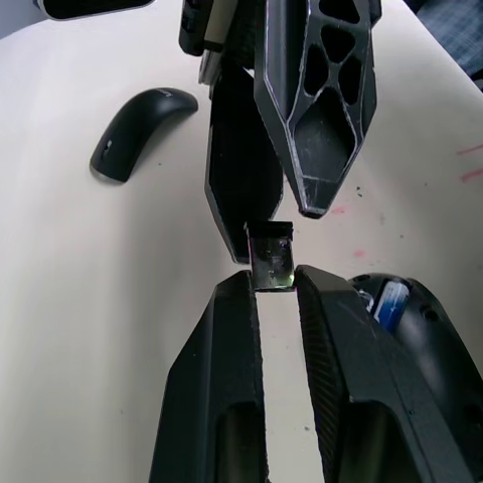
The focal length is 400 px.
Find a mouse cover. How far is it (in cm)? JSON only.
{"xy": [142, 130], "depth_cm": 34.1}
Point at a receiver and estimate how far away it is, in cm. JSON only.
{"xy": [270, 258], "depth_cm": 9.9}
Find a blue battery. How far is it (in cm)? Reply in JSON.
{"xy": [391, 301], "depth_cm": 19.6}
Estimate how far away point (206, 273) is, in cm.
26.1
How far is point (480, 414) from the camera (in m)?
0.163
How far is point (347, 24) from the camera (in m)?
0.085
